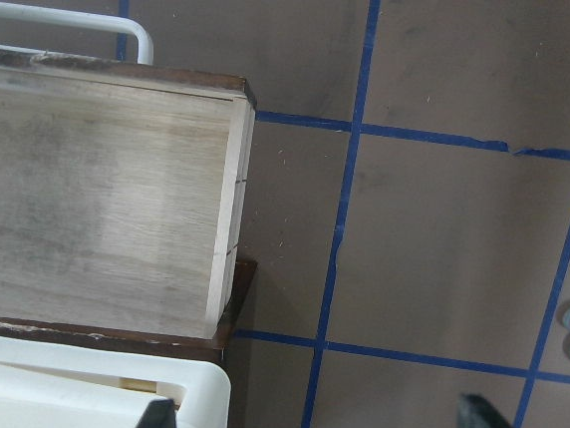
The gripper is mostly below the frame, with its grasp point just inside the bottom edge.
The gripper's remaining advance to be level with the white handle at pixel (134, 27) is 178 mm.
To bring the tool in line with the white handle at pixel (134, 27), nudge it left.
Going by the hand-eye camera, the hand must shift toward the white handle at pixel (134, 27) up.
